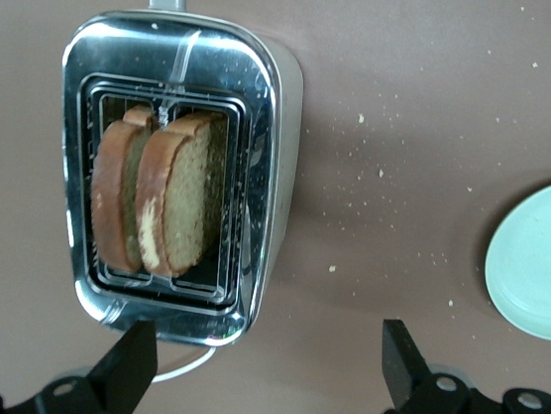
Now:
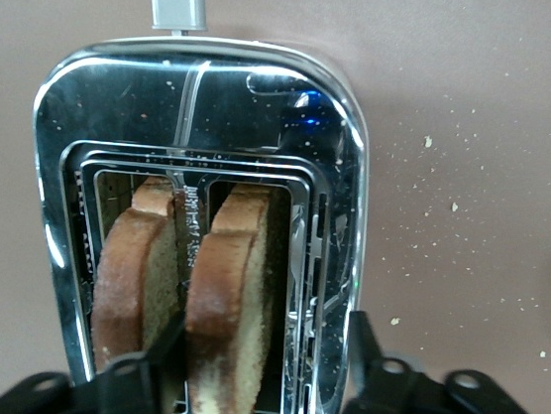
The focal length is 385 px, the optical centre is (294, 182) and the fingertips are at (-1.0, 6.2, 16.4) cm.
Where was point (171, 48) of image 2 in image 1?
[157, 17]
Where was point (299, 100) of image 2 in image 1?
[235, 54]
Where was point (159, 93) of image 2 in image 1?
[147, 45]
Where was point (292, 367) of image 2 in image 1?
[226, 246]
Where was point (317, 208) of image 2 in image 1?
[244, 129]
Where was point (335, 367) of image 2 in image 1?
[255, 248]
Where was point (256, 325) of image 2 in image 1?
[192, 206]
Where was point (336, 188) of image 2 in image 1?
[256, 114]
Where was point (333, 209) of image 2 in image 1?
[254, 129]
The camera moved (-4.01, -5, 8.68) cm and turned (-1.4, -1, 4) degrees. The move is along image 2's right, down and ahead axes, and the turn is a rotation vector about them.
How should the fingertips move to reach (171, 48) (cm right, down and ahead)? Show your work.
Same point in image 1: (157, 17)
Lens distortion: small
Corrected for the turn = (157, 17) rotated by (1.4, 1, -4) degrees = (152, 17)
Parallax in y = 17 - 48 = -31 px
Pixels from centre = 17 - 182 = -165 px
Depth = (focal length * move down - pixels from centre * move ahead) / parallax = (385 * (-5) - (-165) * 8.68) / (-31) = (-1925 - (-1432.2)) / (-31) = -492.8 / (-31) = 15.9 cm
Right of the camera = (x - centre x) * depth / focal length = (171 - 294) * 15.9 / 385 = -5.1 cm
Down from the camera = (y - centre y) * depth / focal length = (48 - 182) * 15.9 / 385 = -5.5 cm
From the fingertips = (right, down, depth) - fingertips = (-5.1, -5.5, 15.9) - (-1.0, 6.2, 16.4) = (-4.1, -11.7, -0.5) cm
If I closed now, would that point be between the fingertips? no
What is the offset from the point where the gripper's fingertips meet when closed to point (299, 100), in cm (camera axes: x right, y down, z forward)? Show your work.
Same point in image 1: (235, 54)
Lens distortion: small
Corrected for the turn = (235, 54) rotated by (1.4, 1, -4) degrees = (232, 48)
Parallax in x = 232 - 299 = -67 px
Pixels from centre = 232 - 294 = -62 px
Depth = (focal length * move right - pixels from centre * move ahead) / parallax = (385 * (-4.01) - (-62) * 8.68) / (-67) = (-1543.85 - (-538.16)) / (-67) = -1005.69 / (-67) = 15.0 cm
Right of the camera = (x - centre x) * depth / focal length = (299 - 294) * 15.0 / 385 = 0.2 cm
Down from the camera = (y - centre y) * depth / focal length = (100 - 182) * 15.0 / 385 = -3.2 cm
From the fingertips = (right, down, depth) - fingertips = (0.2, -3.2, 15.0) - (-1.0, 6.2, 16.4) = (1.2, -9.4, -1.4) cm
If I closed now, would that point be between the fingertips? no
